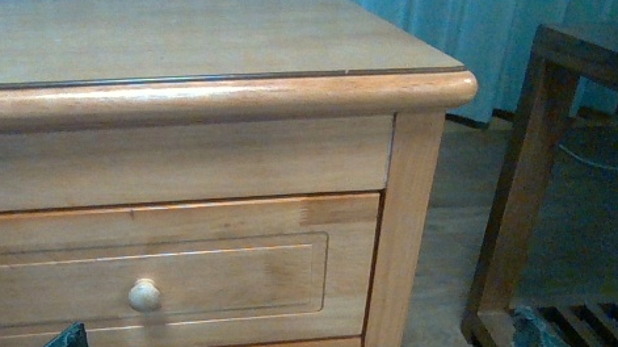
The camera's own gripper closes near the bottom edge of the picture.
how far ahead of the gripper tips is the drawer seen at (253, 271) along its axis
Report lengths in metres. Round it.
0.27 m.

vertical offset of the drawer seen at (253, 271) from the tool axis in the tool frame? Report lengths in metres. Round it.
Down: 0.18 m.

